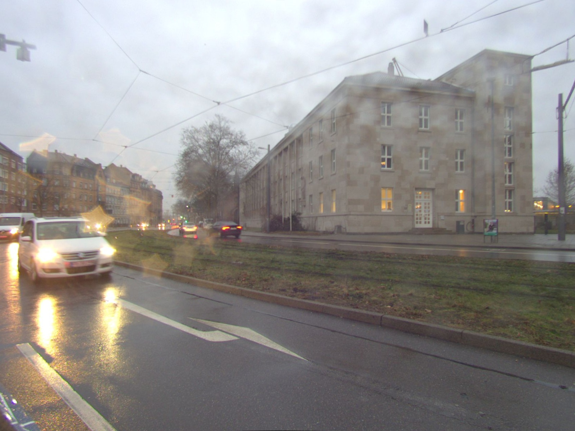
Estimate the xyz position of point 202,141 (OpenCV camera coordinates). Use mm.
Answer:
(-13763, -11679, 58099)

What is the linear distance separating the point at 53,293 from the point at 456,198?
104 feet

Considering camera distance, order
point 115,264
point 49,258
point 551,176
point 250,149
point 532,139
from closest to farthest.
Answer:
point 49,258 → point 115,264 → point 532,139 → point 250,149 → point 551,176

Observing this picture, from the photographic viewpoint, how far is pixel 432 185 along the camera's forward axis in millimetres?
31075

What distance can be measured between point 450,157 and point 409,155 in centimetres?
410

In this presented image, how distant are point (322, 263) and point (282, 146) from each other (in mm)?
39656

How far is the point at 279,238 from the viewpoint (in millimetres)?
29247

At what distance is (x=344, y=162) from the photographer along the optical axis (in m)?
29.5

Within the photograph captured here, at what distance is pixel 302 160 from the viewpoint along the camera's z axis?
41.0 metres

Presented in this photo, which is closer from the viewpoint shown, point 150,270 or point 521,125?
point 150,270

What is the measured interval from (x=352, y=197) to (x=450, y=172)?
31.7 feet

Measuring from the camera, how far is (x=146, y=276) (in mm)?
9533

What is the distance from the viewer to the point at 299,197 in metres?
43.7

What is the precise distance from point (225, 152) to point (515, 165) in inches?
1410

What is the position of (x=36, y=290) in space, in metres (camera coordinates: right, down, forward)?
(-5.88, 1.72, 8.34)

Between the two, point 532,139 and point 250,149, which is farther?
point 250,149

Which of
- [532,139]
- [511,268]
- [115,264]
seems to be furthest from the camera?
[532,139]

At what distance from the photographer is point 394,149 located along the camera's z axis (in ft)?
99.5

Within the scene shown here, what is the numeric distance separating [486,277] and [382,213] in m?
21.4

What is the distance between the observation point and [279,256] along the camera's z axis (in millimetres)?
14174

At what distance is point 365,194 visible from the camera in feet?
96.8

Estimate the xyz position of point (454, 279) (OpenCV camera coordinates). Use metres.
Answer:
(3.81, 1.41, 8.21)

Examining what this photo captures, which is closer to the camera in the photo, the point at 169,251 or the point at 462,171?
the point at 169,251
